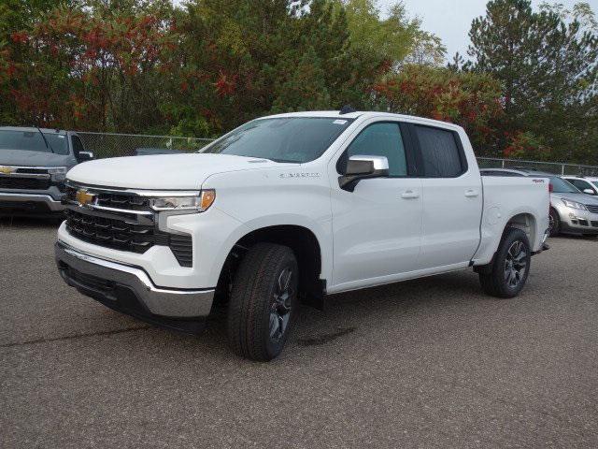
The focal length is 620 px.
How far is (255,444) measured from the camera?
3117 millimetres

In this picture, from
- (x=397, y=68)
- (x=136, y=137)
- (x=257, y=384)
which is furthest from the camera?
(x=397, y=68)

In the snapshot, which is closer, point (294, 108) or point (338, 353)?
point (338, 353)

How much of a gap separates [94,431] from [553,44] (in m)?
37.7

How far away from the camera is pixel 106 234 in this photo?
4102 mm

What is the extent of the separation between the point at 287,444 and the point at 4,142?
32.1 feet

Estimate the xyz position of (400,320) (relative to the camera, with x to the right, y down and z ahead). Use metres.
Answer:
(0.93, 0.88, 5.66)

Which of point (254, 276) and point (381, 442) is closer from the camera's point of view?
point (381, 442)

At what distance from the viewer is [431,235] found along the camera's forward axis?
561cm

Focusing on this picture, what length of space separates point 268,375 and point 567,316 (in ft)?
11.9

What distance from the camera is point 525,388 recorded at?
161 inches

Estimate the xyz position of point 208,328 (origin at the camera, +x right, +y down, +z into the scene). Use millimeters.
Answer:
(-723, 835, 4965)

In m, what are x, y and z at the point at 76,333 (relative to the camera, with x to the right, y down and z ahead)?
(-1.67, 0.82, 4.64)

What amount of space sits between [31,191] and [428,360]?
25.5 ft

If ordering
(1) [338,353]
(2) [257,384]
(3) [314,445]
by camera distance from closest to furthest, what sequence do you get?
(3) [314,445] < (2) [257,384] < (1) [338,353]

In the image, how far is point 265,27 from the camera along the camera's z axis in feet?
71.5

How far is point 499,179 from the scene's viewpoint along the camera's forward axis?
6633 mm

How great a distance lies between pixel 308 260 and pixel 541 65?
35063mm

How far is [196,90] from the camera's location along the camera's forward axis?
2133 cm

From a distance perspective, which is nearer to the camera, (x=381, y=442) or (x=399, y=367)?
(x=381, y=442)

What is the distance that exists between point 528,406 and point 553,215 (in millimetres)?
11883

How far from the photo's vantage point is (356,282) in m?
4.93

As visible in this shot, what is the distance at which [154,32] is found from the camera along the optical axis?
2088cm
